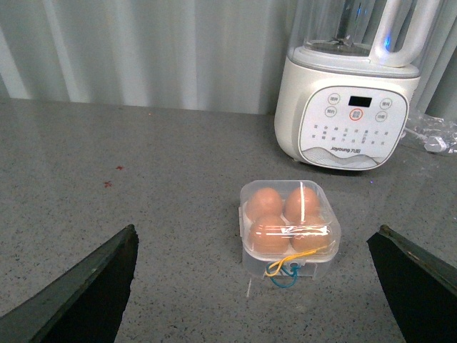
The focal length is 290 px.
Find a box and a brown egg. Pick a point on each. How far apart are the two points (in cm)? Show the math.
Box: pixel (288, 219), depth ≈ 31.1 cm
Brown egg: pixel (265, 201), depth ≈ 31.7 cm
Offset across the image ≈ 3.0 cm
Depth offset = 31.7 - 31.1 = 0.6 cm
Straight-line distance = √(offset across the image² + depth offset²) = √(3.0² + 0.6²) = 3.1 cm
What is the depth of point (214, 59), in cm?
63.9
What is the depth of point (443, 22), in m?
0.561
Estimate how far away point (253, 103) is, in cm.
68.1
